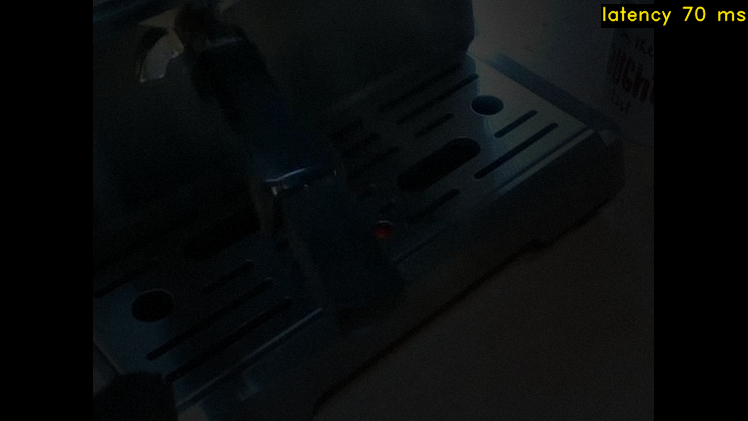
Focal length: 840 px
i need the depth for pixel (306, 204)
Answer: Depth: 9.4 in.
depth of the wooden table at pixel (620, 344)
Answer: It's 17.1 in away.
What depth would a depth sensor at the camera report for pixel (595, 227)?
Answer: Close to 19.5 in.
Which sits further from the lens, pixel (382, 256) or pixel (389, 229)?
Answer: Pixel (389, 229) is the more distant one.
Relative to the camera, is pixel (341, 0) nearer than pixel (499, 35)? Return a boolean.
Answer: true
